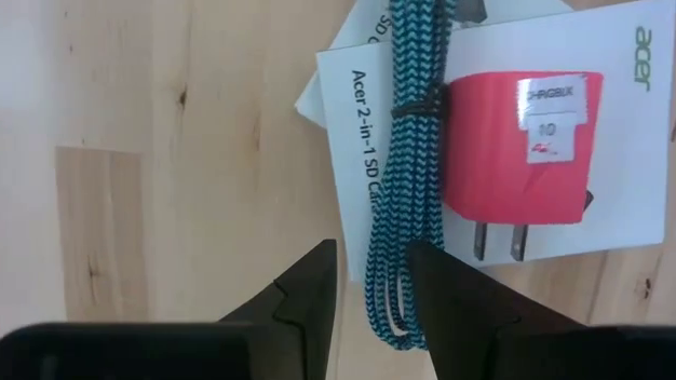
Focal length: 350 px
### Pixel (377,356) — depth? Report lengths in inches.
6.8 inches.

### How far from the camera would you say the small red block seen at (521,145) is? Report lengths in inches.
3.4 inches.

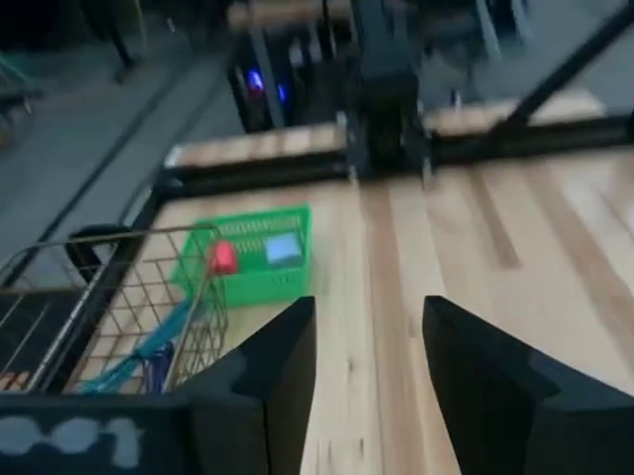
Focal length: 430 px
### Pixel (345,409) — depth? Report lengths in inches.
14.7 inches.

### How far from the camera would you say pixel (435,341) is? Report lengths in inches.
3.7 inches.

